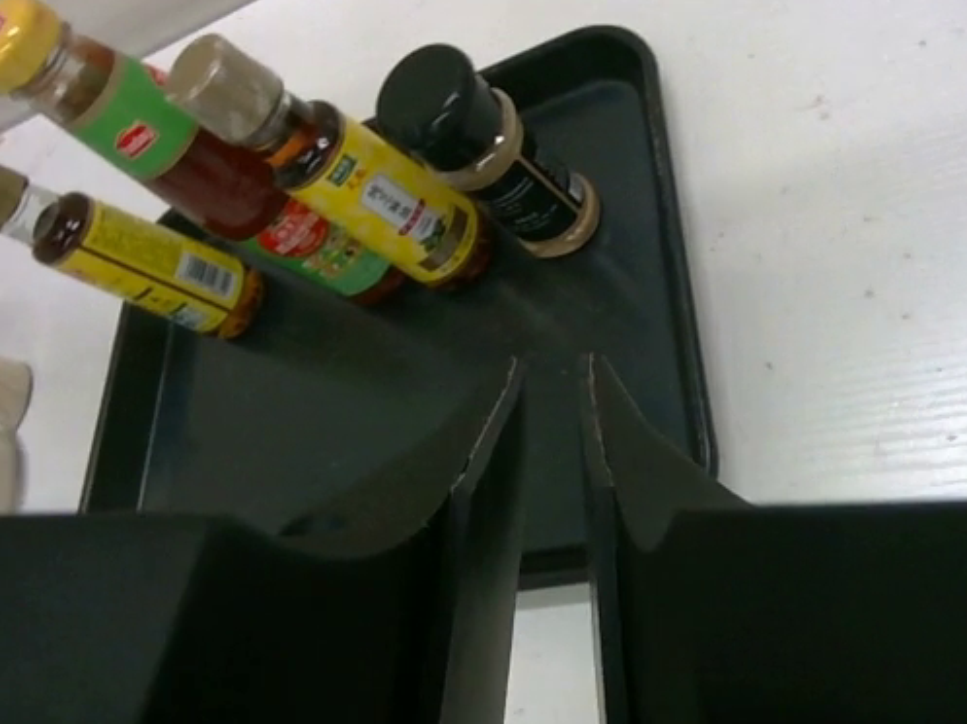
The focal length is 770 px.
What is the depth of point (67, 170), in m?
0.60
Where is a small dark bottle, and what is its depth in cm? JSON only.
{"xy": [440, 111], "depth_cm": 25.6}
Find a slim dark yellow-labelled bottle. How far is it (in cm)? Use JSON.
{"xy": [129, 257], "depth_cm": 36.1}
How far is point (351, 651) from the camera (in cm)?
5.1
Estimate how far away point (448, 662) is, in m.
0.07
